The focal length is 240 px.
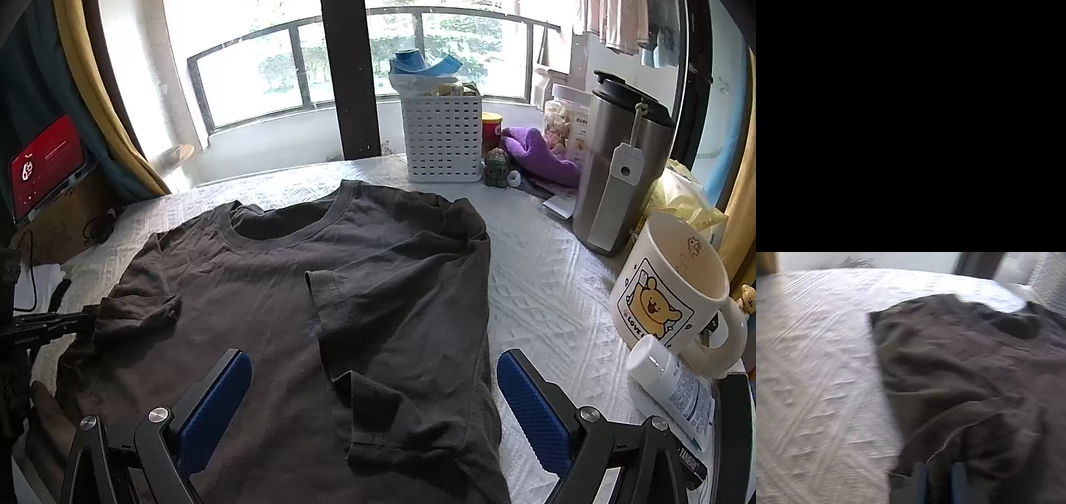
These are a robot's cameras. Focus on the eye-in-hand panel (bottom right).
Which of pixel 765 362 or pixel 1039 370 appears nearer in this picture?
pixel 765 362

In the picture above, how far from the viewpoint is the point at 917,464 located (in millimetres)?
109

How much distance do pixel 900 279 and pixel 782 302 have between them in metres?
0.168

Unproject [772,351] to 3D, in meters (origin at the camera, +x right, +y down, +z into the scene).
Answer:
(-0.119, -0.026, 0.180)

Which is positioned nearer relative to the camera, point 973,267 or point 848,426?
point 848,426

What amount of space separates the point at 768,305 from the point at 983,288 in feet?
1.101

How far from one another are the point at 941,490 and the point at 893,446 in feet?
0.150

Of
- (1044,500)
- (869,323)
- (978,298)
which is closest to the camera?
(1044,500)

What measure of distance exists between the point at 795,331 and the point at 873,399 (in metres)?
0.108

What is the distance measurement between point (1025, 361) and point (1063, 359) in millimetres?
79

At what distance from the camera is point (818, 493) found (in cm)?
11.6

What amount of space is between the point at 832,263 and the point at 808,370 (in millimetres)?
1652

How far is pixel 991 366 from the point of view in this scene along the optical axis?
8.81 inches

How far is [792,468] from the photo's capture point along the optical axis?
0.398 feet

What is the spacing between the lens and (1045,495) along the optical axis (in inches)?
5.46

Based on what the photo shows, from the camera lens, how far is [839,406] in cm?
16.0

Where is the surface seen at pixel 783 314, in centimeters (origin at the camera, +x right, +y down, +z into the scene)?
(-13.2, -6.8, 21.6)

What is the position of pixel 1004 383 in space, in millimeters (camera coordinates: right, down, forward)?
(86, 4, 211)

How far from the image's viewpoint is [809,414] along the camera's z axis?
0.150 m

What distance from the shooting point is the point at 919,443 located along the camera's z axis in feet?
0.455

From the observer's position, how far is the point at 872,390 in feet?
0.576

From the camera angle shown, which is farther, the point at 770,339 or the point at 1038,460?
the point at 770,339

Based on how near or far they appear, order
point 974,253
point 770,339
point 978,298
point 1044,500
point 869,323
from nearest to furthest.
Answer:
point 1044,500, point 770,339, point 869,323, point 978,298, point 974,253
